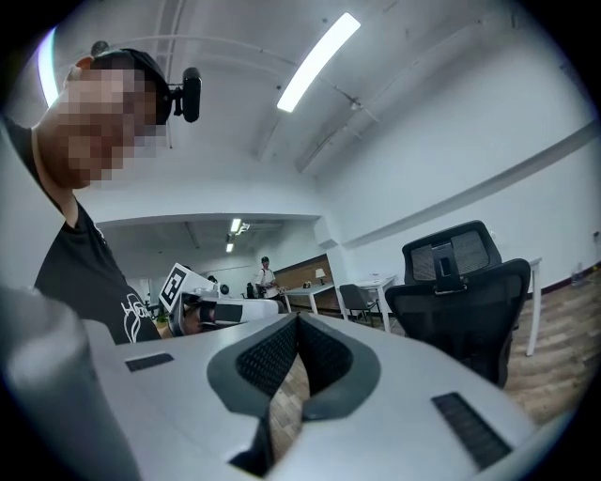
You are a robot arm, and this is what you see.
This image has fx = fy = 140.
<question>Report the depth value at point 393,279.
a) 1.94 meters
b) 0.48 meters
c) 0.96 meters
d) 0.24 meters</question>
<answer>a)</answer>
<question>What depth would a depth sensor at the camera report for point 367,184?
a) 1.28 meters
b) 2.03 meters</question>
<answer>b)</answer>
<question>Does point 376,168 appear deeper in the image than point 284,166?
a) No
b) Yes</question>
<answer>a)</answer>
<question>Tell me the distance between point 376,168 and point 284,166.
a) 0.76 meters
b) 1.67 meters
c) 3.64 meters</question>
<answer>b)</answer>
